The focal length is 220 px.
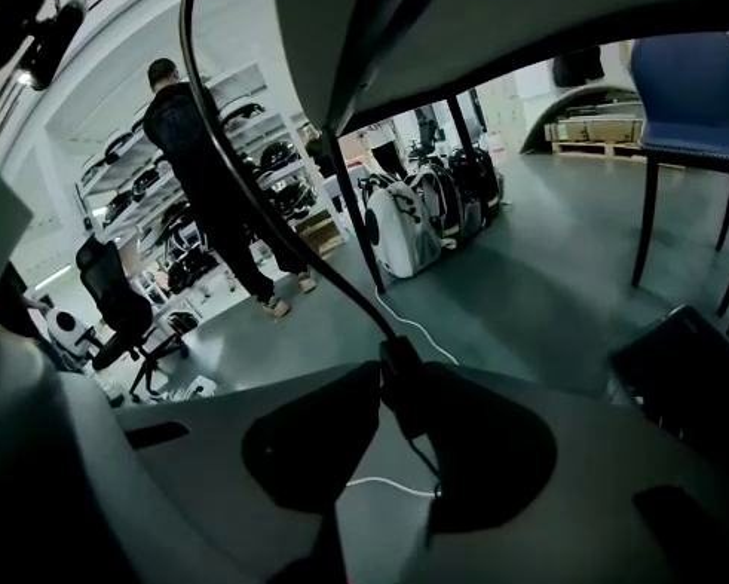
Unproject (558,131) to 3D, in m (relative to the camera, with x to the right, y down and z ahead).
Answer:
(1.597, -1.298, 1.150)

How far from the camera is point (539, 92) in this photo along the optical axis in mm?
1443

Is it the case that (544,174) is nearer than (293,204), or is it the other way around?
(544,174)

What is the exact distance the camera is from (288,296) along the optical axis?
59.39 inches

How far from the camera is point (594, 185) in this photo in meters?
0.79

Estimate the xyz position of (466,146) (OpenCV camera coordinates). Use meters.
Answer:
(0.424, -0.612, 0.764)

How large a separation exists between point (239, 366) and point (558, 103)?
2.89 metres

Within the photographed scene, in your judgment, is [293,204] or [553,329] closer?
[553,329]

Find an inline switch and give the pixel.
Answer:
(401, 379)

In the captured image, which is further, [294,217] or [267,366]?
[294,217]

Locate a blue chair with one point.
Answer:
[698,91]

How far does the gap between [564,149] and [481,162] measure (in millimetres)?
1299

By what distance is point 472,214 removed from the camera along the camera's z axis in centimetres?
92.9

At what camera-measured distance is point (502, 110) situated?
2056 millimetres

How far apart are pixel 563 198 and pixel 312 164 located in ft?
5.49

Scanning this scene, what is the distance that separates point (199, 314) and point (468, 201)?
9.776 feet

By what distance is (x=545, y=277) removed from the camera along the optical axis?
24.50 inches

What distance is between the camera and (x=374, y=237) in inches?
38.43

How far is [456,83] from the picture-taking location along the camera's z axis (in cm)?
52.9
